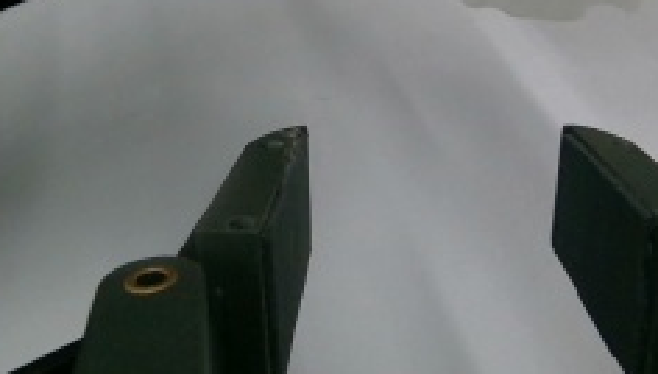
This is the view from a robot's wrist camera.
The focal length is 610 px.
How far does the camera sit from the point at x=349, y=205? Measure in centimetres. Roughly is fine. Approximately 22 centimetres.
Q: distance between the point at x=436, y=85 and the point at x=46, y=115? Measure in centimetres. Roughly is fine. Roughly 19 centimetres.
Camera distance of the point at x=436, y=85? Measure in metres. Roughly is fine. Looks like 0.24 metres.
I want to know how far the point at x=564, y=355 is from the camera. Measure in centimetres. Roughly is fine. Maybe 17 centimetres.
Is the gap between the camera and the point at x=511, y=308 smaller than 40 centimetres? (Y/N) Y
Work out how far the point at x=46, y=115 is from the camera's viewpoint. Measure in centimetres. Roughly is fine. 30 centimetres.
